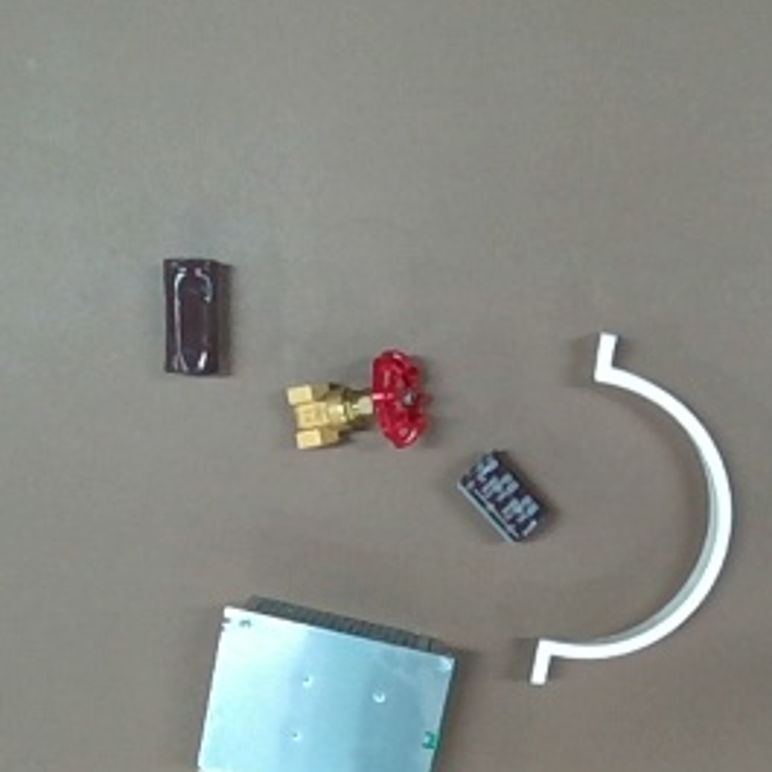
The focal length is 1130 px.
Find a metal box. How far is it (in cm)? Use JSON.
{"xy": [327, 703], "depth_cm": 63.2}
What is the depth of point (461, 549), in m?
0.652
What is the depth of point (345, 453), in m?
0.645
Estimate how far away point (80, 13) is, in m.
0.607
